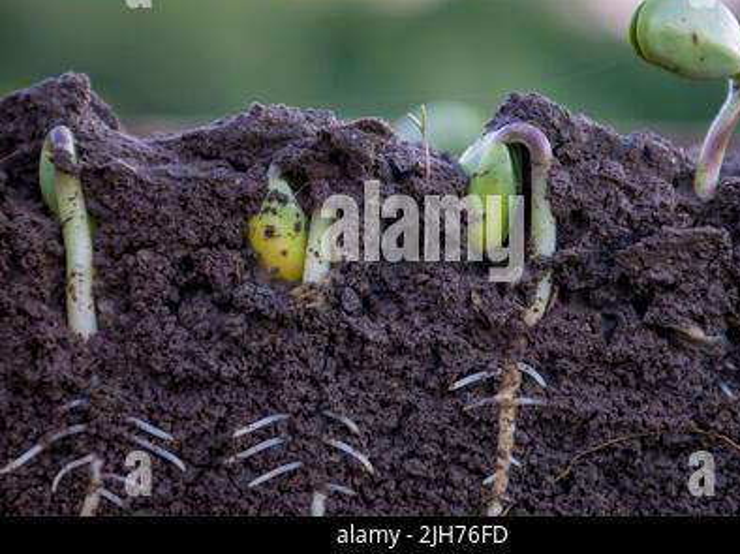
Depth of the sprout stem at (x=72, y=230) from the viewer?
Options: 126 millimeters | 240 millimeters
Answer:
240 millimeters
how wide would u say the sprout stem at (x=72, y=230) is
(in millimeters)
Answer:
4 millimeters.
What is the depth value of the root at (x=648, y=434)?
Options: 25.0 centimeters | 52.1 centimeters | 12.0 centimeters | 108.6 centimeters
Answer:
25.0 centimeters
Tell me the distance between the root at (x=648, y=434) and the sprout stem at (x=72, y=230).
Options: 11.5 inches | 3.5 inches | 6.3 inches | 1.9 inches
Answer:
3.5 inches
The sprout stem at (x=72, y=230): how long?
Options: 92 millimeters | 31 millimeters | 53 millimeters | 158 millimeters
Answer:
31 millimeters
